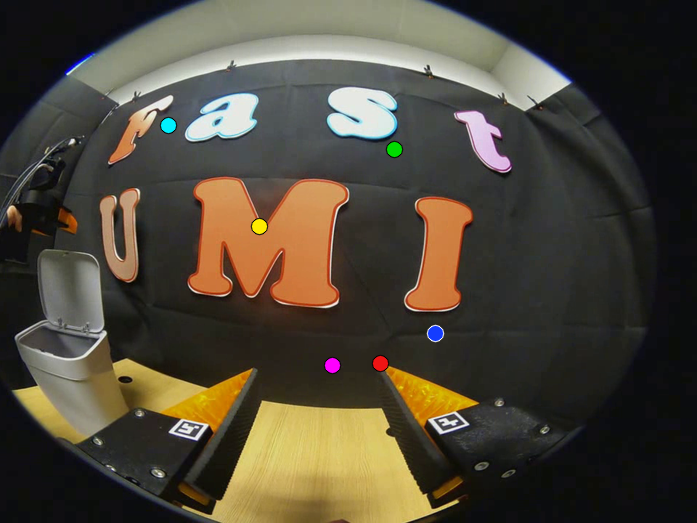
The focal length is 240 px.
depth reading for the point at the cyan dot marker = 0.449 m
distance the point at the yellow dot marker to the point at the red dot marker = 0.465 m
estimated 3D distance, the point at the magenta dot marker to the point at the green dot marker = 0.605 m
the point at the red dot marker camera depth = 0.523 m
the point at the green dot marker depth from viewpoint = 0.489 m
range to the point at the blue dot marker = 0.522 m
